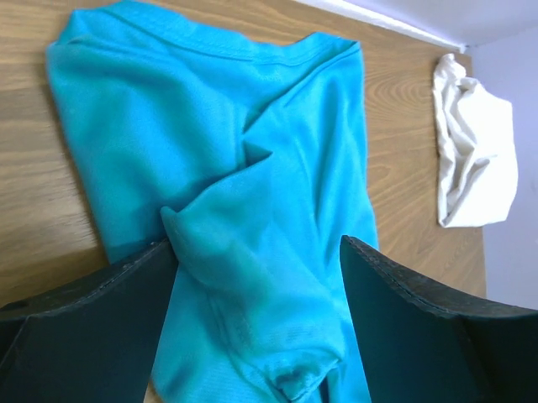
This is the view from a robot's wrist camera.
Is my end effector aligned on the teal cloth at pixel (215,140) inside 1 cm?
No.
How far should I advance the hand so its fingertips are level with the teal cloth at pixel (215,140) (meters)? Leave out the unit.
0.041
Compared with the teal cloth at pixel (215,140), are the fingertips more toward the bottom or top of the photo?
Bottom.
